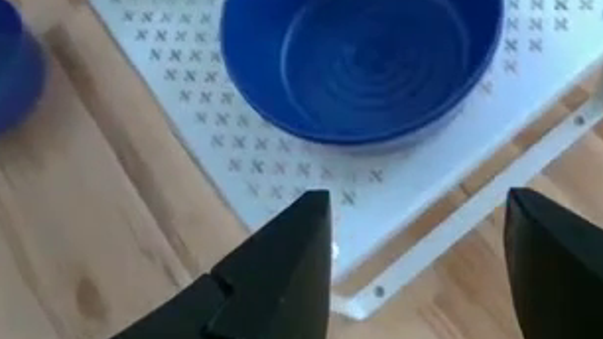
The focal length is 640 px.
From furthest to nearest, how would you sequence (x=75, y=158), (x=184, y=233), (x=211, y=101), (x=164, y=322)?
(x=75, y=158), (x=184, y=233), (x=211, y=101), (x=164, y=322)

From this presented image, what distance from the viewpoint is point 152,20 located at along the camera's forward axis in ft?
1.14

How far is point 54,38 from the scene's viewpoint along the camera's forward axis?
0.55m

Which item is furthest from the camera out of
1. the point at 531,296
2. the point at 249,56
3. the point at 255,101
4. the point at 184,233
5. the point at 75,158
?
the point at 75,158

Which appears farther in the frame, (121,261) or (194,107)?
(121,261)

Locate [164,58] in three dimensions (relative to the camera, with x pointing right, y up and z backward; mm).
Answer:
(-71, 59, -337)

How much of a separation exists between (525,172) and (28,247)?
0.35m

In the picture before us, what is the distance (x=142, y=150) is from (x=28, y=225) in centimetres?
9.9

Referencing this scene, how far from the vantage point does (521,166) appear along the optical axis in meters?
0.40

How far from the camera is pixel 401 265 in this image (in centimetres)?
40.5

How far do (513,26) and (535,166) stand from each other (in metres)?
0.14

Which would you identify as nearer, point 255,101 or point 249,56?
point 255,101

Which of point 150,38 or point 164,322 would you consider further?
point 150,38

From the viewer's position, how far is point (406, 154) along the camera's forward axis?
28.4cm

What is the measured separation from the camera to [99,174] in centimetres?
49.2

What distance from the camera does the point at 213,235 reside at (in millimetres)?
451

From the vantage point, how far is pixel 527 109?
275 mm

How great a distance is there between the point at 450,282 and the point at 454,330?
0.03 m

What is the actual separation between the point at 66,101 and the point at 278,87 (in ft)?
0.95

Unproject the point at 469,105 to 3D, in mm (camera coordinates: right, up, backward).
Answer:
(77, 29, -284)

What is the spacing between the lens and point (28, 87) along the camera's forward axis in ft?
1.67

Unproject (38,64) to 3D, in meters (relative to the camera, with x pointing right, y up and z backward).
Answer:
(-0.207, 0.085, -0.521)

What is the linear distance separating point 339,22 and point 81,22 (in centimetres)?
31.9
